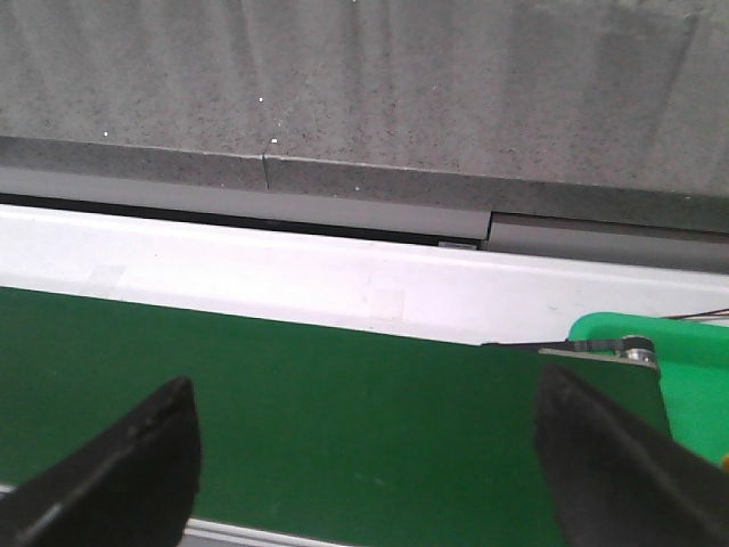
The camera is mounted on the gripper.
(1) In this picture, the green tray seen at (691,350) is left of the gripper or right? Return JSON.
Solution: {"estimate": "right"}
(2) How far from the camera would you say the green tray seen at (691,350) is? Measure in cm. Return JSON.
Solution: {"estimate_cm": 44.2}
